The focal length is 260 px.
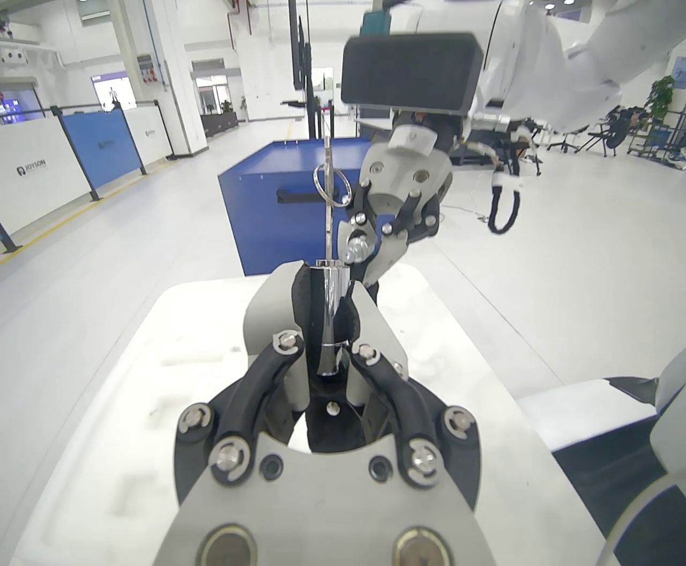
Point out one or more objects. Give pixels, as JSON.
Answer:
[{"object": "black corrugated cable", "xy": [502, 230]}]

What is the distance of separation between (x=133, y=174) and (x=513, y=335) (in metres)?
5.949

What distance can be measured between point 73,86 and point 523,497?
259.87 inches

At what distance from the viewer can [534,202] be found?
105.52 inches

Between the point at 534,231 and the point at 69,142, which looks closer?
the point at 534,231

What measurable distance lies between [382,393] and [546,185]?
4.349 m

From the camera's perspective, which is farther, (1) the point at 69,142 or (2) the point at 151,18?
(2) the point at 151,18

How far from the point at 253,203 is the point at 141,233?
2444 mm

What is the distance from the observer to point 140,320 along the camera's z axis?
55.56 inches

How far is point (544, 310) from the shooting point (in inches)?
54.43

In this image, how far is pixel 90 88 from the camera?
3.961m

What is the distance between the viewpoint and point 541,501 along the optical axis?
0.242 metres

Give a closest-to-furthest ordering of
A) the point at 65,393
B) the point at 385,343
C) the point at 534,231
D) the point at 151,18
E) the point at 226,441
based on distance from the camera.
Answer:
the point at 226,441
the point at 385,343
the point at 65,393
the point at 534,231
the point at 151,18

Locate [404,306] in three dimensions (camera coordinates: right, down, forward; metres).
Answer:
(0.152, 0.036, 0.506)

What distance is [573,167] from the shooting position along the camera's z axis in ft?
12.611

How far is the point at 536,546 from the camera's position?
0.213m

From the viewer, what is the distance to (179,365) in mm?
372

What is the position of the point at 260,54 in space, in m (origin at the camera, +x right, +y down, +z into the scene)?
(-1.541, -5.347, 5.605)
